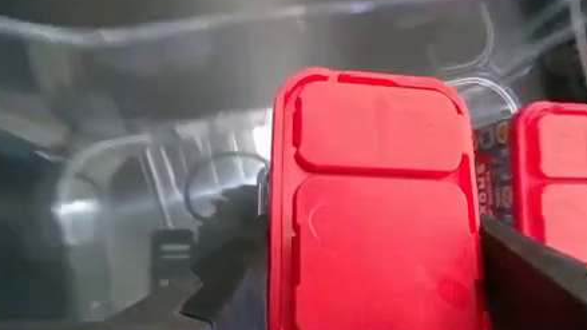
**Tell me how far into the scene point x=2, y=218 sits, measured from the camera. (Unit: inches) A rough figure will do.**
~8 inches

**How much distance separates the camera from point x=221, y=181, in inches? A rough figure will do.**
~8 inches

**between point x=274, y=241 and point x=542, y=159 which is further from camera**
Point x=542, y=159

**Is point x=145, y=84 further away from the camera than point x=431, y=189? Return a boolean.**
True

